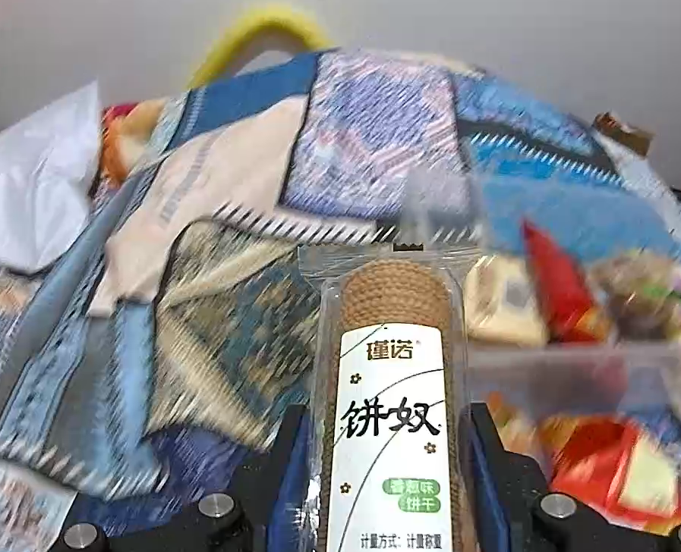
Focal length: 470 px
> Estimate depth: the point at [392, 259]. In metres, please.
Around 0.130 metres.
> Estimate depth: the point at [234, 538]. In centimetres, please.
Close to 7.1 centimetres.
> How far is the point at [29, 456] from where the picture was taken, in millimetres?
Roughly 220 millimetres from the viewpoint.
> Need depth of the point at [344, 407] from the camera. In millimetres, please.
Looks like 103 millimetres.
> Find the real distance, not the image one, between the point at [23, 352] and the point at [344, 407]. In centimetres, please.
They're about 30.8 centimetres apart.
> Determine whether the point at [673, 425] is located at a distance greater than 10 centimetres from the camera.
Yes
